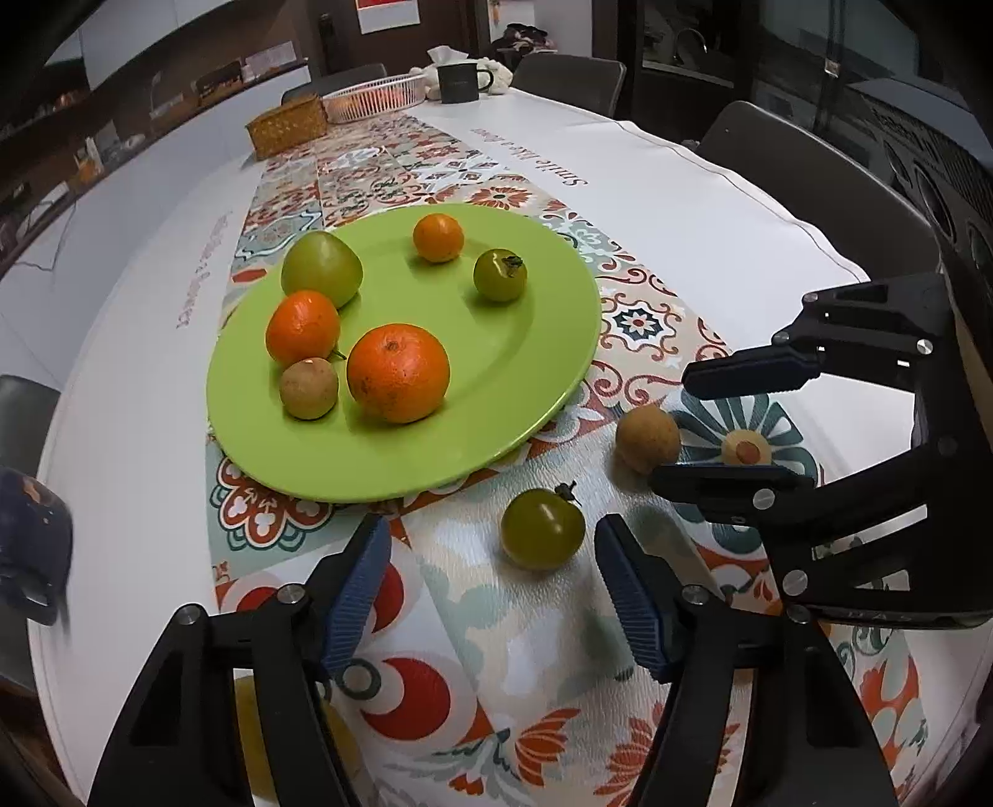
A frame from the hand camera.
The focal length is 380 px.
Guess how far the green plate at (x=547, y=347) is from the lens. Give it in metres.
Relative to the camera, the green plate at (x=547, y=347) sits at a depth of 0.17 m.
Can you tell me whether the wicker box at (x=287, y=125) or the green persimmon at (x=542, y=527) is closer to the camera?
Comparing how far the wicker box at (x=287, y=125) and the green persimmon at (x=542, y=527) are from the camera, the nearer is the green persimmon.
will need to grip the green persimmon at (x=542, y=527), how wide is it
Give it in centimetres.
The estimated width of the green persimmon at (x=542, y=527) is 3 cm.
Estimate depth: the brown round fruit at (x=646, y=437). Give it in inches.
The brown round fruit at (x=646, y=437) lies at roughly 5 in from the camera.
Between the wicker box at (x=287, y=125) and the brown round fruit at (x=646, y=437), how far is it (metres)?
Straight-line distance, the brown round fruit at (x=646, y=437) to the wicker box at (x=287, y=125): 0.84 m.
